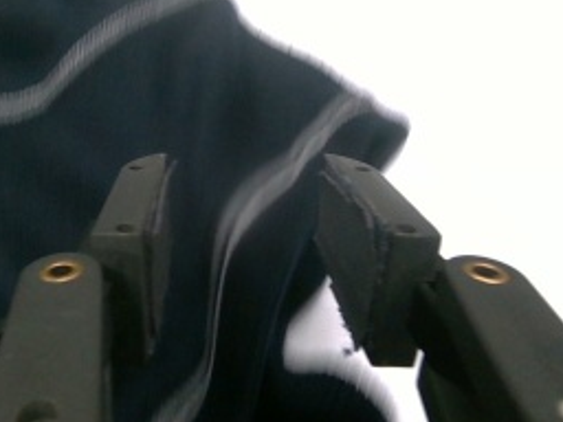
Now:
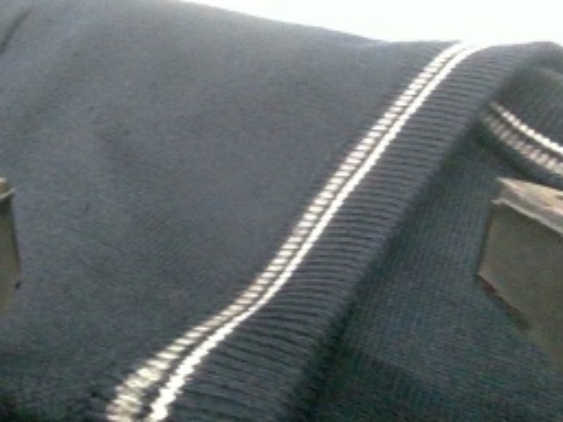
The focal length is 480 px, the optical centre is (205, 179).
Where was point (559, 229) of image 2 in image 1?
on the gripper
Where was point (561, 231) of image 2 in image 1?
on the gripper
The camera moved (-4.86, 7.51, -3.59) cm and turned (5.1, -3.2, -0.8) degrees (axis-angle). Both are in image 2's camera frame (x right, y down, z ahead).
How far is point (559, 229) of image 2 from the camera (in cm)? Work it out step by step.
Match in image 1: it moves with the camera, so can't triangulate
Estimated depth ~ 7.4 cm
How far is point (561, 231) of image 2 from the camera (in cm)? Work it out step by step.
Match in image 1: it moves with the camera, so can't triangulate
Estimated depth ~ 7.4 cm
